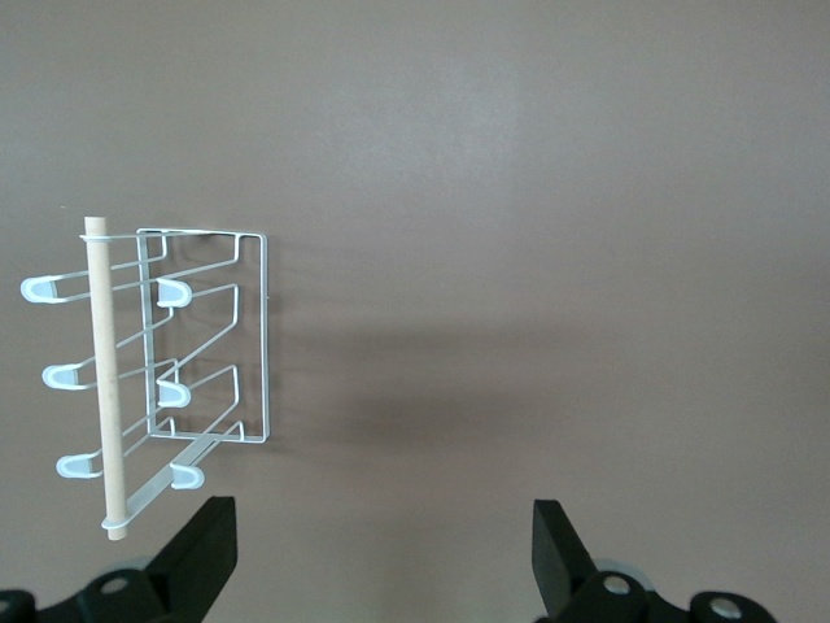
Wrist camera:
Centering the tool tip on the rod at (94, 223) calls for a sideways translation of 0.21 m left.
